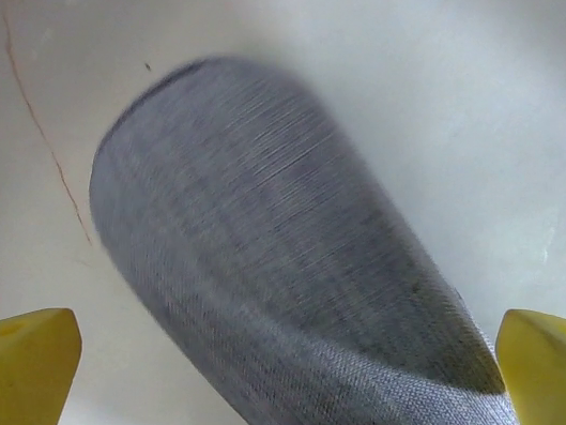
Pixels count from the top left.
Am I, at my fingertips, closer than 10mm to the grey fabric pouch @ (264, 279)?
No.

